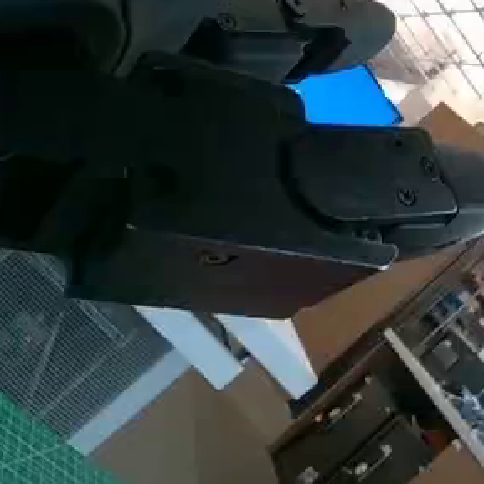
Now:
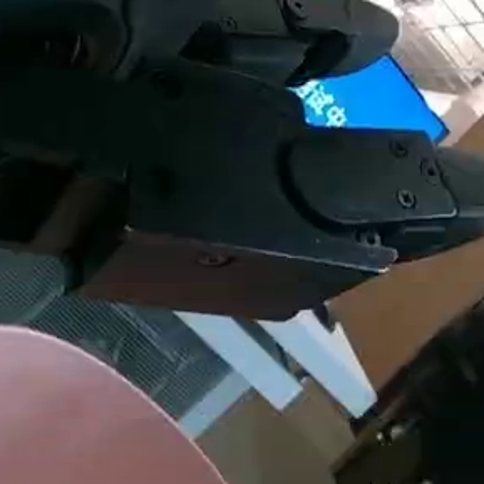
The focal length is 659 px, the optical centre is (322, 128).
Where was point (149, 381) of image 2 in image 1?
[88, 357]
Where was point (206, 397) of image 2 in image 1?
[146, 376]
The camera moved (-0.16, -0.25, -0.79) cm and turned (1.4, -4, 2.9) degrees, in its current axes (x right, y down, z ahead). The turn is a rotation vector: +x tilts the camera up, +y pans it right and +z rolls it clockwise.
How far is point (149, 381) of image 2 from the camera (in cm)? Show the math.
Same point in image 1: (88, 357)
Lens distortion: small
With the camera's turn undone = (88, 357) rotated by (-1.4, 4, -2.9) degrees = (149, 380)
Shift in y = 380 − 381 = -1 px, too small to triangulate
Depth ≈ 124.5 cm
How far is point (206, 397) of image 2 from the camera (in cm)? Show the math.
Same point in image 1: (146, 376)
Lens distortion: small
With the camera's turn undone = (146, 376) rotated by (-1.4, 4, -2.9) degrees = (206, 398)
Shift in y = 398 − 397 = 1 px, too small to triangulate
Depth ≈ 124.7 cm
